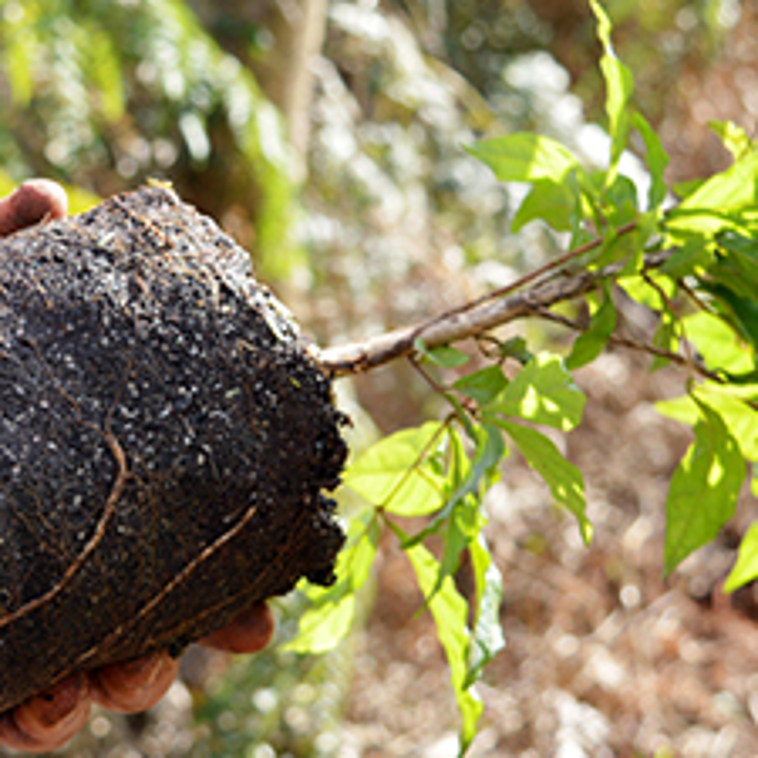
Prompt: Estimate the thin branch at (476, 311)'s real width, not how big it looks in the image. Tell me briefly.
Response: I'd put it at 9 millimetres.

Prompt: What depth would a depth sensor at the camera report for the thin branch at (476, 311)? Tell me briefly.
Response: 432 millimetres, roughly.

